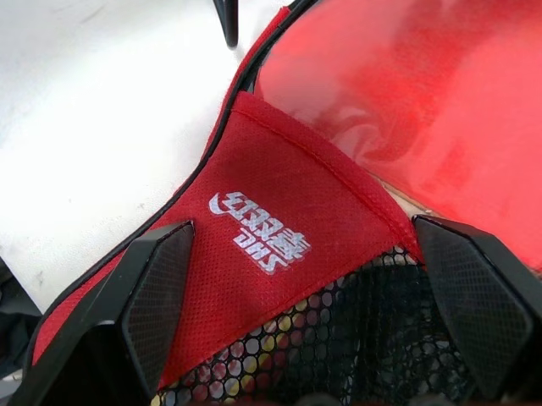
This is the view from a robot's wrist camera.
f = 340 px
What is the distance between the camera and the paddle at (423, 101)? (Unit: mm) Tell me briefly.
I'd say 111 millimetres.

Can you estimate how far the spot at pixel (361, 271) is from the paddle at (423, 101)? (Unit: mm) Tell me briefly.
Straight line: 60 millimetres.

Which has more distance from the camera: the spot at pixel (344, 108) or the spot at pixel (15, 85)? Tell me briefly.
The spot at pixel (15, 85), I'd say.

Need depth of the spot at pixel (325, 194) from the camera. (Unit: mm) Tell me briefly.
Its depth is about 103 millimetres.

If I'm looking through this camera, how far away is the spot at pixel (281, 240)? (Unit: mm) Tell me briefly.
Roughly 97 millimetres.

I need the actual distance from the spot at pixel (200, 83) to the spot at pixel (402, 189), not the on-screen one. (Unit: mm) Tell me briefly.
My estimate is 98 millimetres.

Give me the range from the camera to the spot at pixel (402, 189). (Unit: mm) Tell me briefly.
It's about 109 millimetres away.

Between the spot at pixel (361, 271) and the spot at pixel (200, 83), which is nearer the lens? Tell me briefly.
The spot at pixel (361, 271) is closer.

